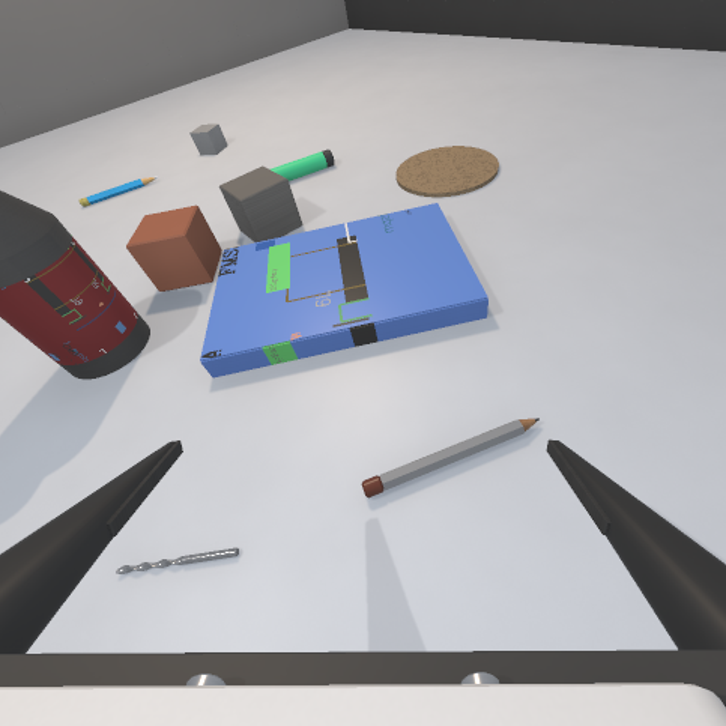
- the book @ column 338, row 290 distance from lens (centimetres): 24.8
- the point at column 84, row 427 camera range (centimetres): 23.6
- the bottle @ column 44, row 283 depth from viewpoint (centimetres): 21.3
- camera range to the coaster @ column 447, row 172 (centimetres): 35.1
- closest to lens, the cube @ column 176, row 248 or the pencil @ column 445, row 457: pencil
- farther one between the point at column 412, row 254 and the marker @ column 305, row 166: marker @ column 305, row 166
